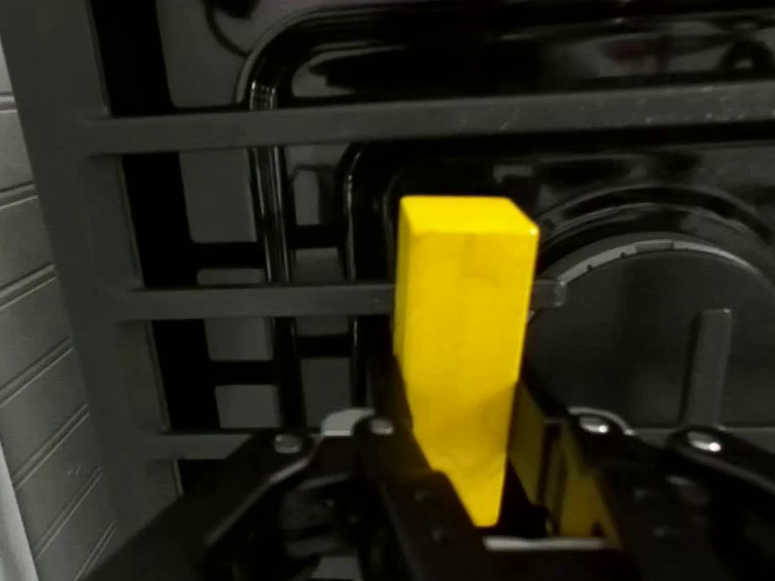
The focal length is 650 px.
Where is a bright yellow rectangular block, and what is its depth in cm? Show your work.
Location: (465, 234)
Endpoints: (394, 352), (518, 364)
Apparent span = √((518 - 394)² + (364 - 352)²) = 125 px
True span ≈ 2.9 cm
Distance from the camera = focal length × true span / apparent span = 650 × 2.9 / 125 = 15.1 cm
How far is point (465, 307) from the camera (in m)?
0.14
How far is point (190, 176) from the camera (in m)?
0.22
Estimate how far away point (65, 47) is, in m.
0.17
